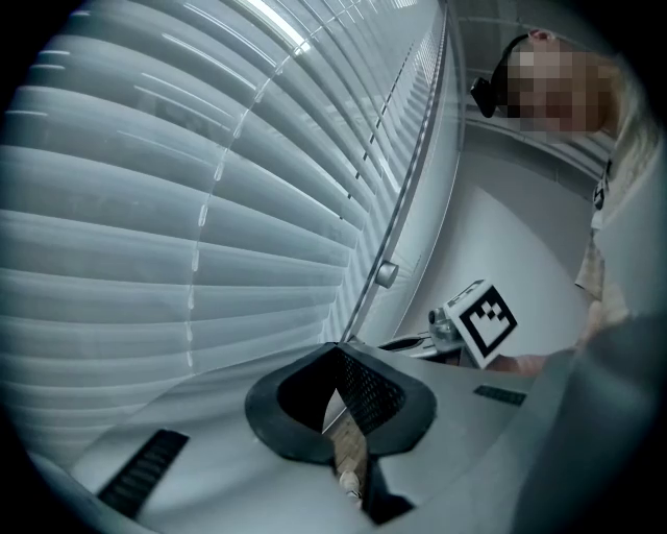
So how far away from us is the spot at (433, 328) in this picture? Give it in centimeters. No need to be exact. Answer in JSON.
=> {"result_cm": 17}
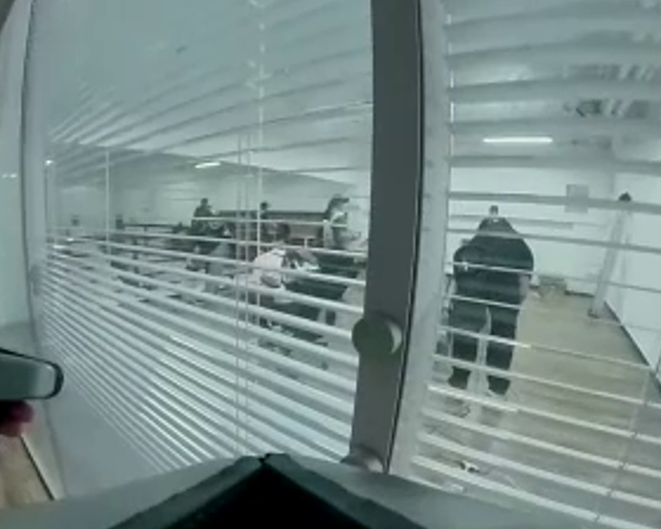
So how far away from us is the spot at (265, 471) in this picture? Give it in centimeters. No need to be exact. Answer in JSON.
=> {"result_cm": 9}
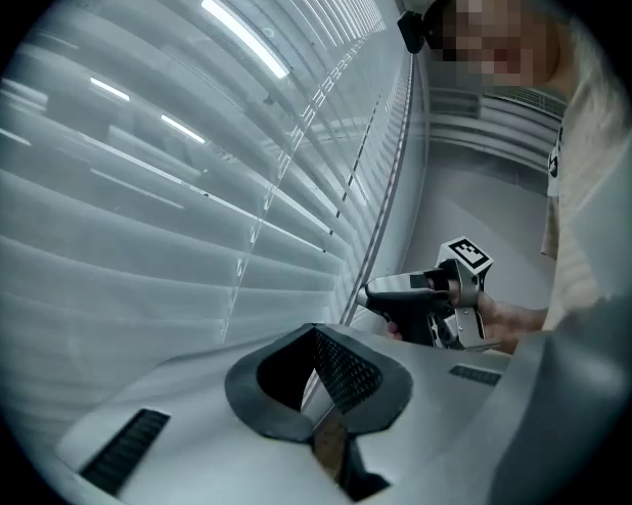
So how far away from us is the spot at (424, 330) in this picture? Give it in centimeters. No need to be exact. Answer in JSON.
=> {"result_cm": 17}
